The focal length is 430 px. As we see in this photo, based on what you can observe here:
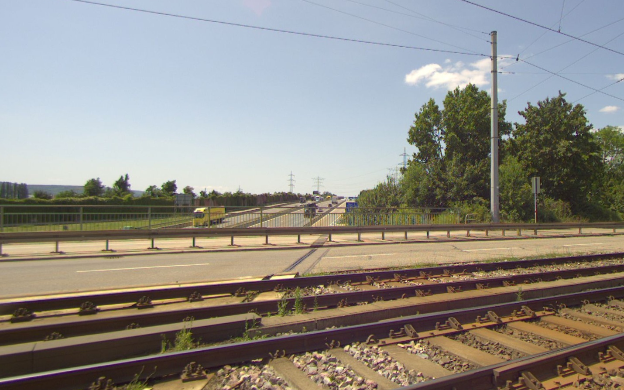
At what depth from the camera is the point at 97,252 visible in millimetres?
14293

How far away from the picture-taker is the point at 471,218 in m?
25.9

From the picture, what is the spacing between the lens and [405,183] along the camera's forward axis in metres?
30.9

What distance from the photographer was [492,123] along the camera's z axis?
27.4 metres

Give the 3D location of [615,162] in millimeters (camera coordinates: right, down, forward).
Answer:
(30166, -3075, 39870)

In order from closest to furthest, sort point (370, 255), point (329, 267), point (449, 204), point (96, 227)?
point (329, 267) < point (370, 255) < point (96, 227) < point (449, 204)

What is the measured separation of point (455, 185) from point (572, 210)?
11876mm

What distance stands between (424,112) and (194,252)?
24.3 metres

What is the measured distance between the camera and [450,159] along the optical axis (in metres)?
28.9

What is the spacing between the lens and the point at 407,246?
16648 millimetres

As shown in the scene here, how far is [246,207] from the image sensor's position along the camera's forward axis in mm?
19895

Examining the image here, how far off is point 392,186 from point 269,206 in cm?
1366

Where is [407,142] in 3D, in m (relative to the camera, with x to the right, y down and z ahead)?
(7.78, -4.06, 34.15)

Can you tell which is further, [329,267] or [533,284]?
[329,267]

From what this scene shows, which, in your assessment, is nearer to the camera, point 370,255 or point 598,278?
point 598,278

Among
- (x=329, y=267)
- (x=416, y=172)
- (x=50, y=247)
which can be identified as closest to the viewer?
(x=329, y=267)

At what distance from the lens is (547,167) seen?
35426 mm

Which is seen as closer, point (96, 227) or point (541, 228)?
point (96, 227)

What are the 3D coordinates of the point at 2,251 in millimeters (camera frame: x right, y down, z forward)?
(-9454, 1694, 14270)

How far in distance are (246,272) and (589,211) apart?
33759mm

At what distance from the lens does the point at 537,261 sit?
10235mm

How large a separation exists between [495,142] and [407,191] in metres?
6.58

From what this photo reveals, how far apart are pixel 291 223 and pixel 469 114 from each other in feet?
57.6
